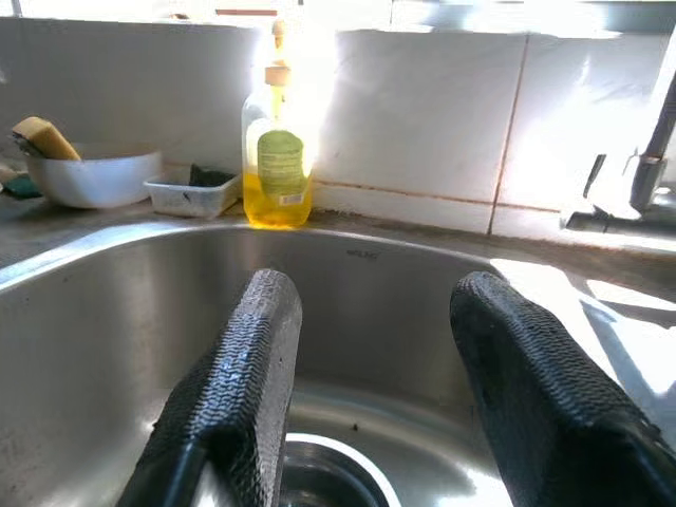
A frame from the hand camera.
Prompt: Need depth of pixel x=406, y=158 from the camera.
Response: 17.2 inches.

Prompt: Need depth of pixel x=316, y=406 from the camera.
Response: 17.3 inches.

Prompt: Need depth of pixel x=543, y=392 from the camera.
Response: 2.4 inches.

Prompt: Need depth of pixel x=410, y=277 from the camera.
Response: 16.0 inches.

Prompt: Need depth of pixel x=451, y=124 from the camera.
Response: 16.3 inches.

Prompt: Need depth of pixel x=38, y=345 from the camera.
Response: 12.2 inches.

